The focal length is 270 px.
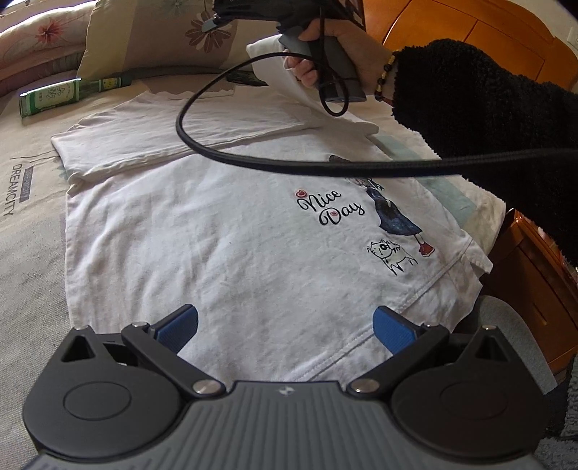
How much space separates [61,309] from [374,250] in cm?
27.4

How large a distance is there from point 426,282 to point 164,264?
0.239 m

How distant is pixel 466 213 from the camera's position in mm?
382

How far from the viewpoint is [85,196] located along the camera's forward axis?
0.660 ft

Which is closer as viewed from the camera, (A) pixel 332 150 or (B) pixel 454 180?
(A) pixel 332 150

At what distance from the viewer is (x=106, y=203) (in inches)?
8.07

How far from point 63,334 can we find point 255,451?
0.169 meters

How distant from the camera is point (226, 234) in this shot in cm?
21.9

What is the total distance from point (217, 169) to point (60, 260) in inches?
7.13

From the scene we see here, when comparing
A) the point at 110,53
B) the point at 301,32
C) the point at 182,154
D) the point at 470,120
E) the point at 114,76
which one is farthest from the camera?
the point at 114,76

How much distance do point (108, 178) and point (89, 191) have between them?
0.025 m

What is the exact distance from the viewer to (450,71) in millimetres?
149

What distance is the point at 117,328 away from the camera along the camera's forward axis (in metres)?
0.144

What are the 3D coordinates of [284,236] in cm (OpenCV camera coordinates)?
(-0.1, -0.6, 23.6)

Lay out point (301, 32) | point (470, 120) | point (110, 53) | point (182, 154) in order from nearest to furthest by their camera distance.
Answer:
1. point (470, 120)
2. point (301, 32)
3. point (182, 154)
4. point (110, 53)

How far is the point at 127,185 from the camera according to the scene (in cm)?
22.6

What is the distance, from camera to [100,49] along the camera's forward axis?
0.330 metres

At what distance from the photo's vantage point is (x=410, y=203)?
34.7 cm

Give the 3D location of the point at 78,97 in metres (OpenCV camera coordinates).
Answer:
(-0.380, -0.268, 0.326)

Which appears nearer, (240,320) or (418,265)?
(240,320)

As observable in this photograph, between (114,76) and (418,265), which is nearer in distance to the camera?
(418,265)

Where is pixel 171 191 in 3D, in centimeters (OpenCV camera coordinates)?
(-10.8, -4.9, 23.6)

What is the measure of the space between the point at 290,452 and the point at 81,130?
1.366 feet
